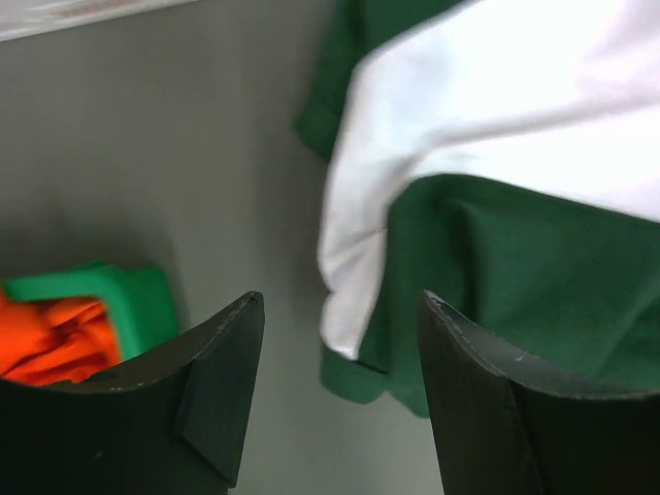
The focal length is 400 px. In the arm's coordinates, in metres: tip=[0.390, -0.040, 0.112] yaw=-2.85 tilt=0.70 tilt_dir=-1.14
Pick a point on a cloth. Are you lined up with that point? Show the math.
Cloth: pixel (54, 340)
Where the gripper would land if it went straight down: (351, 268)
Gap right in the picture ≈ -0.155 m
Gap up in the picture ≈ -0.039 m
Picture right, in the arm's axes = (cos(yaw), sin(yaw)) = (cos(-2.85), sin(-2.85)) = (-0.958, -0.287)
Picture up, in the arm's axes = (-sin(yaw), cos(yaw)) = (0.287, -0.958)
Move = gap right × picture right + gap up × picture up = -0.155 × (-0.958, -0.287) + (-0.039) × (0.287, -0.958) = (0.137, 0.082) m
Goal = tip + move = (0.390, -0.040) + (0.137, 0.082) = (0.527, 0.042) m
Length of the move = √(0.137² + 0.082²) = 0.160 m
Lined up (within 0.02 m)? 0.160 ≥ 0.02, so no
